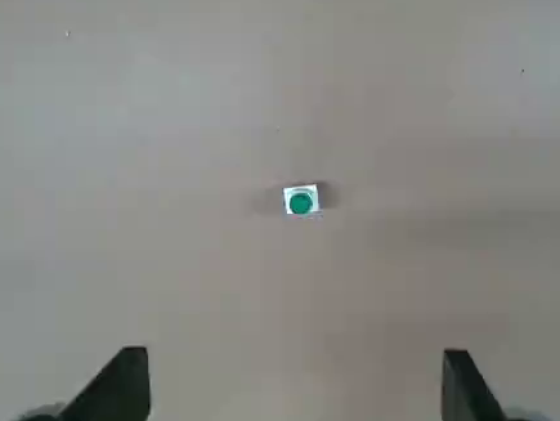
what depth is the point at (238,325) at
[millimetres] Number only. 636
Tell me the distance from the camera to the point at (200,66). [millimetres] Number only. 584
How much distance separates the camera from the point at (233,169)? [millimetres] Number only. 602
